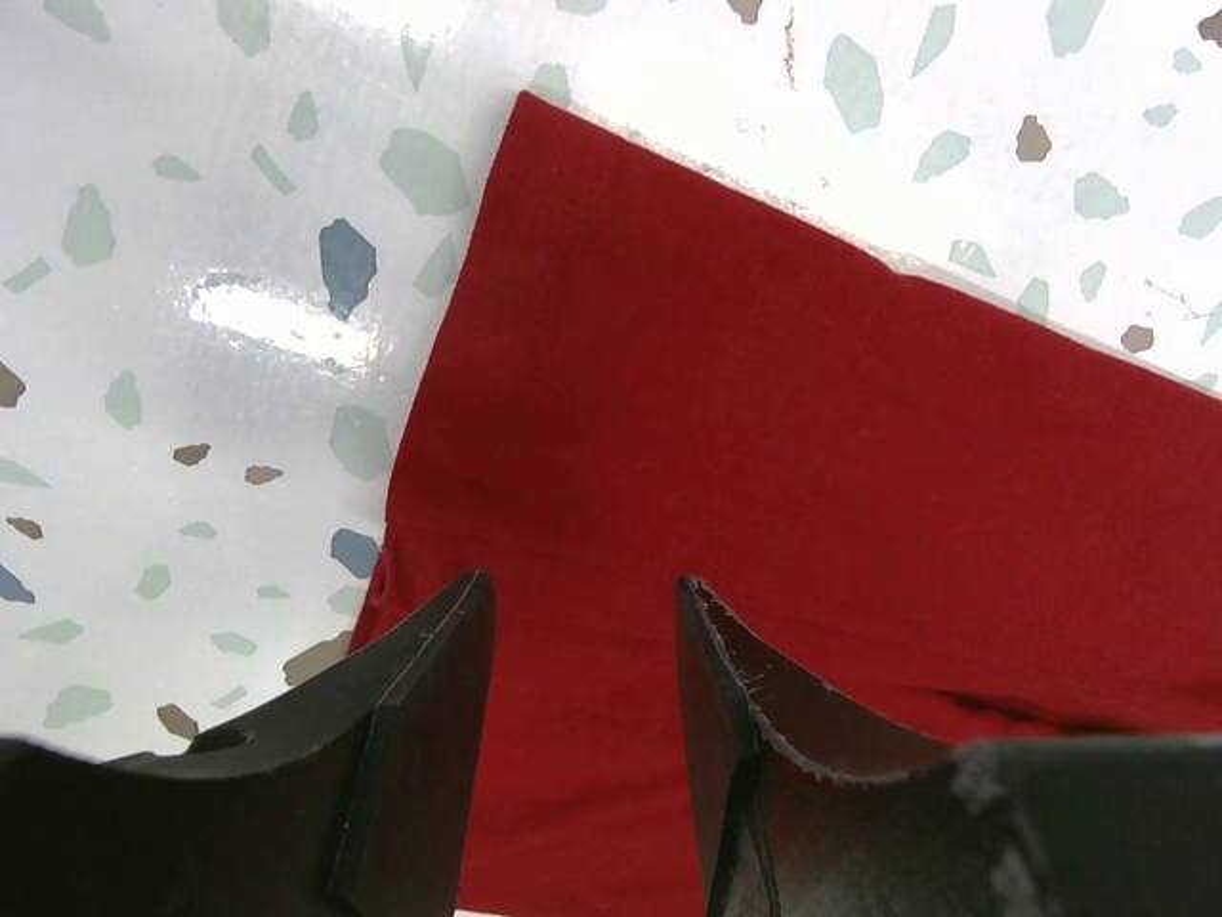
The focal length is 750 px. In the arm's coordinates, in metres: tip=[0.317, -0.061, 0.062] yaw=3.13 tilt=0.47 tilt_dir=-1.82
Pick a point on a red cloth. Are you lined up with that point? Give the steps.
Red cloth: pixel (961, 507)
Where the gripper would land: (567, 492)
Error right in the picture ~ 0.111 m
Error up in the picture ~ -0.011 m
Picture right, in the arm's axes = (cos(yaw), sin(yaw)) = (cos(3.13), sin(3.13)) = (-1.000, 0.012)
Picture up, in the arm's axes = (-sin(yaw), cos(yaw)) = (-0.012, -1.000)
Move = error right * picture right + error up * picture up = 0.111 * (-1.000, 0.012) + (-0.011) * (-0.012, -1.000) = (-0.111, 0.012) m
Target = tip + move = (0.317, -0.061) + (-0.111, 0.012) = (0.206, -0.049) m
Distance to move = sqrt((-0.111)**2 + 0.012**2) = 0.112 m
Lined up (within 0.02 m)? 0.112 >= 0.02, so no
